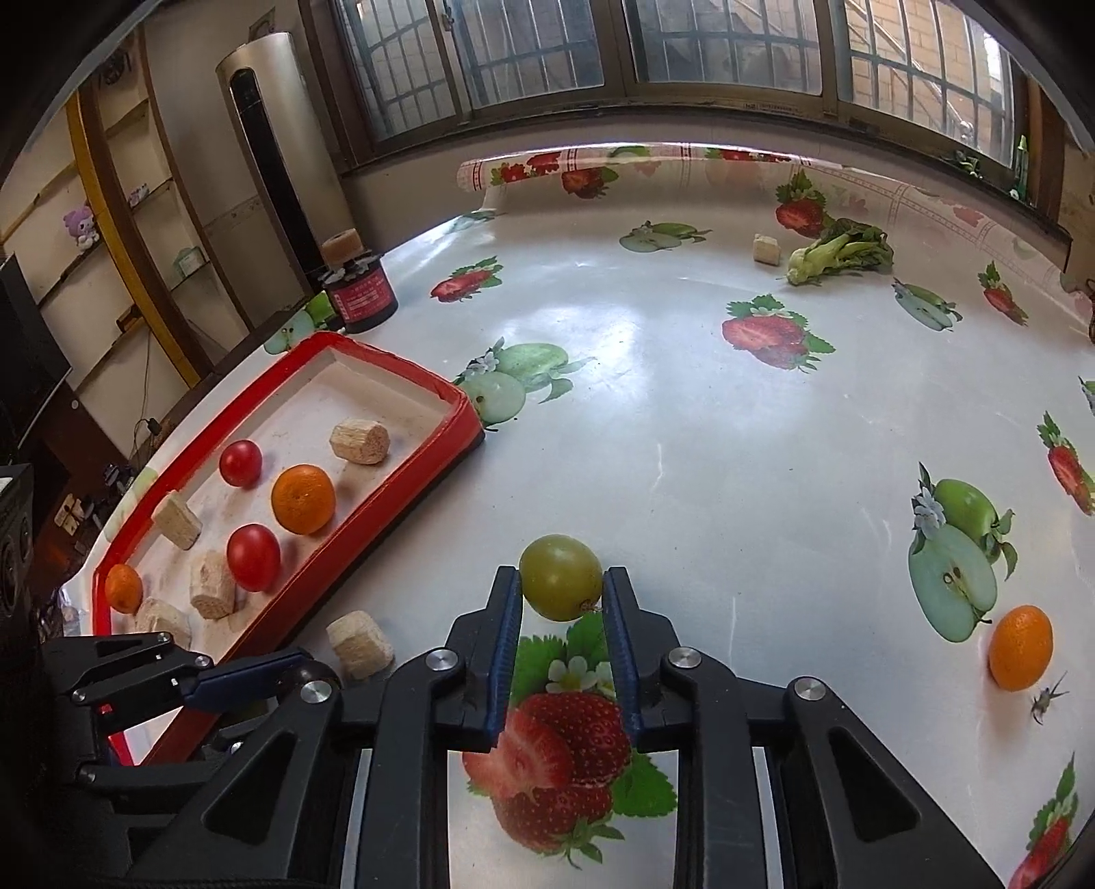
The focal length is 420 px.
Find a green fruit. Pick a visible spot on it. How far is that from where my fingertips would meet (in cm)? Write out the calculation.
Where the fingertips would meet: at (562, 587), depth ≈ 12.9 cm
Green fruit: at (560, 576), depth ≈ 12.0 cm
Forward = object depth − fingertip depth = 12.0 − 12.9 = -0.9 cm
Right of the fingertips ≈ -0.1 cm
Down from the fingertips ≈ -0.6 cm
Distance = √(forward² + right² + down²) = √((-0.9)² + (-0.1)² + (-0.6)²) = 1.1 cm
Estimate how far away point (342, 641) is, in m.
0.131
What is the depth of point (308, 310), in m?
0.355
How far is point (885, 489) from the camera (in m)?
0.153
